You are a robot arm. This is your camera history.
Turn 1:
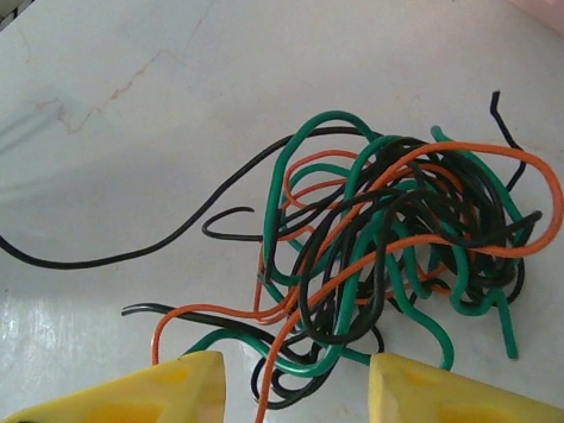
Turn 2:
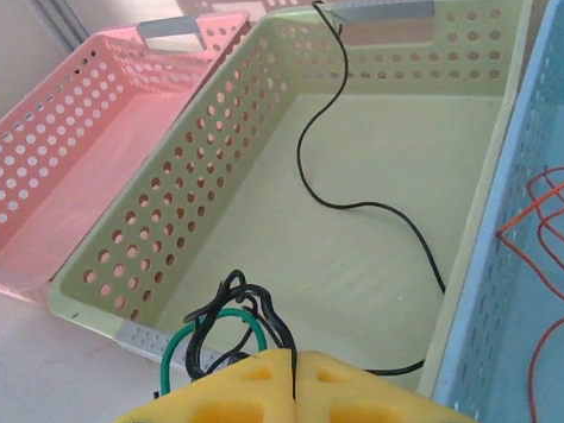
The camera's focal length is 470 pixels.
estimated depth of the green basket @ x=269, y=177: 38 cm
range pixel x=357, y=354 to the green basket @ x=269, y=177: 17 cm
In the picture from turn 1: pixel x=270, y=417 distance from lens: 17 cm
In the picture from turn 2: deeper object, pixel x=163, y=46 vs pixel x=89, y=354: Pixel x=163, y=46
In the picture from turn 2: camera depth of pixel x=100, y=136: 52 cm
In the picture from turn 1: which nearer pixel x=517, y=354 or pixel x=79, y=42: Pixel x=517, y=354
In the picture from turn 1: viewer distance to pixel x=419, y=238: 12 cm
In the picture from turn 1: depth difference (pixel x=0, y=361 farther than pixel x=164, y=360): 6 cm
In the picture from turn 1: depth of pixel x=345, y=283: 12 cm
